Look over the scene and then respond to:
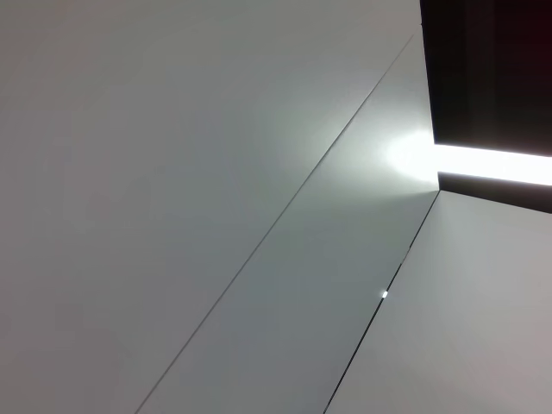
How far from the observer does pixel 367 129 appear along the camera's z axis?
0.699 metres

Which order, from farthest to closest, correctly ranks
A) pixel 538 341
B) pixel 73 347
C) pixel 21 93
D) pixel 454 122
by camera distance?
pixel 454 122, pixel 538 341, pixel 73 347, pixel 21 93

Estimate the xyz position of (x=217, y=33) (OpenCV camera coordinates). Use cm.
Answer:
(-4.4, -14.8, 44.2)

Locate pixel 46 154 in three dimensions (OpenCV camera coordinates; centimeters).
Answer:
(-14.6, -3.5, 34.5)

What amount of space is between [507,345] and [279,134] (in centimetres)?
46.9

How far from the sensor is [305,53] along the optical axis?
54.9 cm

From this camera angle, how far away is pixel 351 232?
72.6 cm

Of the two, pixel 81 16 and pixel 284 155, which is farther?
pixel 284 155

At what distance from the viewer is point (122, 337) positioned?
0.428 m

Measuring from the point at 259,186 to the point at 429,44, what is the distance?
1.654 metres

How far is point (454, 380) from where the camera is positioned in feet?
2.425

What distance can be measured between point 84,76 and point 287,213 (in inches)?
11.37

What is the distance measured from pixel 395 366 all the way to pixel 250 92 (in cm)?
49.6

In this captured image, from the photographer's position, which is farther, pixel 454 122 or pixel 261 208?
pixel 454 122

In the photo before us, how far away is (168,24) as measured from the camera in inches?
15.78

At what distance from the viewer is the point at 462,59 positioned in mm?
1905

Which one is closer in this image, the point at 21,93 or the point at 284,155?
the point at 21,93

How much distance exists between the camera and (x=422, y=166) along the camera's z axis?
889mm

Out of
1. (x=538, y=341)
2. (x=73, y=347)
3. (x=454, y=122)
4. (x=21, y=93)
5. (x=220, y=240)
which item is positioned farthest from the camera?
(x=454, y=122)

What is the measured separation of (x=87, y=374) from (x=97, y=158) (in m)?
0.168

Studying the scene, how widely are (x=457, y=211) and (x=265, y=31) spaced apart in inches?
23.68

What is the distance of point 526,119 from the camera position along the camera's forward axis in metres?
1.908

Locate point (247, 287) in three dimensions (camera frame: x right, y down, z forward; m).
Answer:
(-0.024, 0.083, 0.555)
